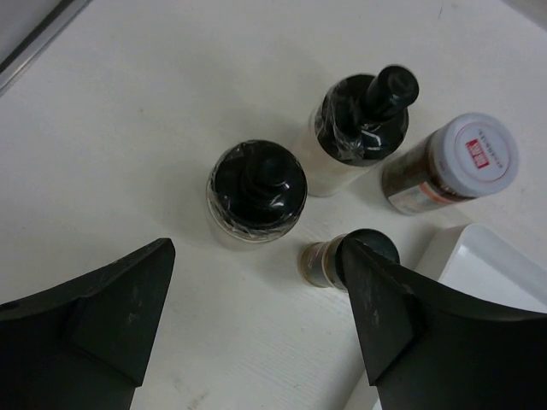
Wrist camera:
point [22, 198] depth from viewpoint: 27.4 cm
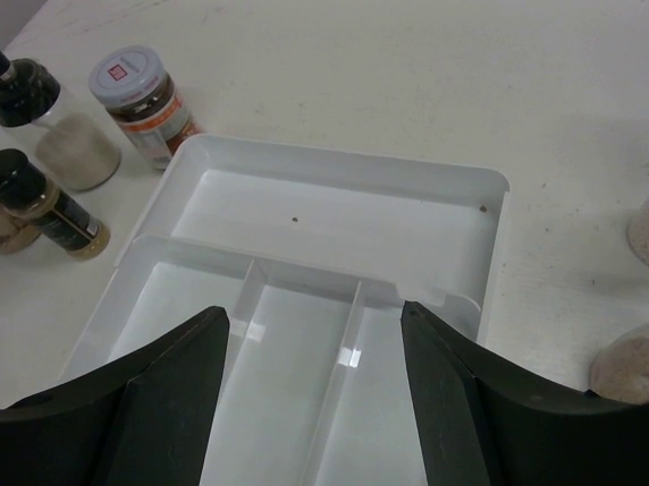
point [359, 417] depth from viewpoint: 28.2 cm
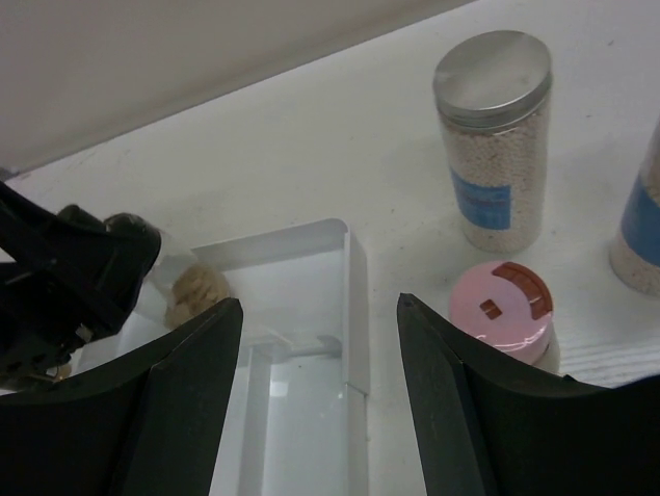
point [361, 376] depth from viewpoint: 28.8 cm
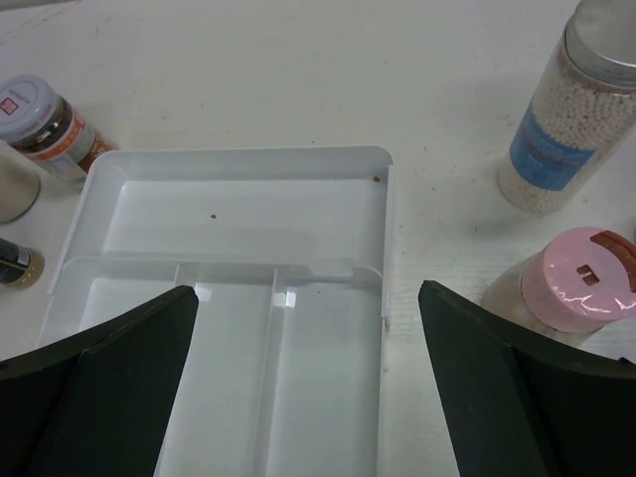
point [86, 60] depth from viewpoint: 47.5 cm
